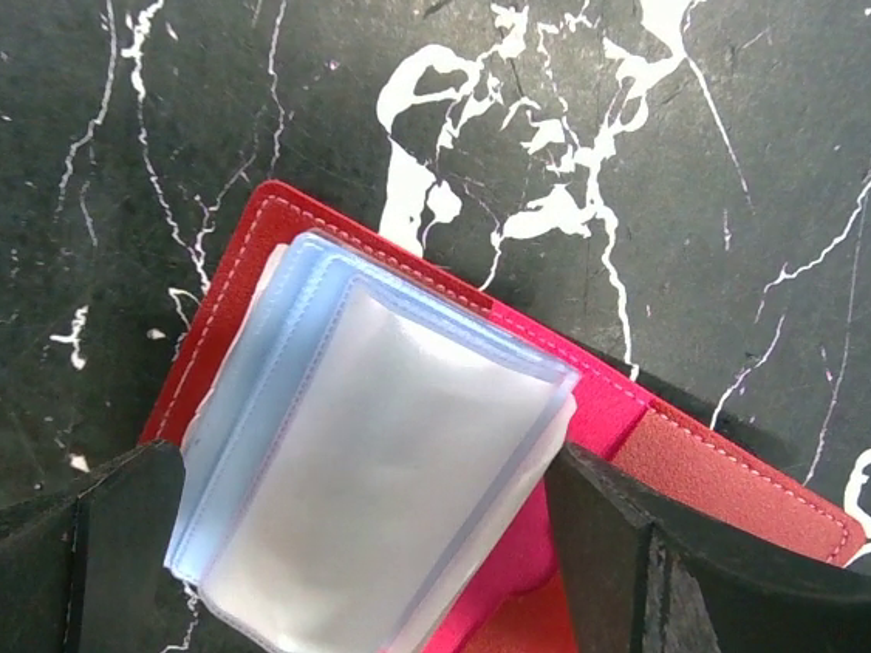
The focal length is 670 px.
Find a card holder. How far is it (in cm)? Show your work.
Position in the image: (376, 432)
Endpoints: (208, 397), (491, 547)
Size in pixels = sqrt((491 - 208)^2 + (547 - 397)^2) = 320 px
True size: about 7.4 cm
Depth = focal length * true size / size in pixels = 670 * 7.4 / 320 = 15.5 cm
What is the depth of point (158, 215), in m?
0.148
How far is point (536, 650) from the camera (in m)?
0.175
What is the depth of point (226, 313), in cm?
15.4
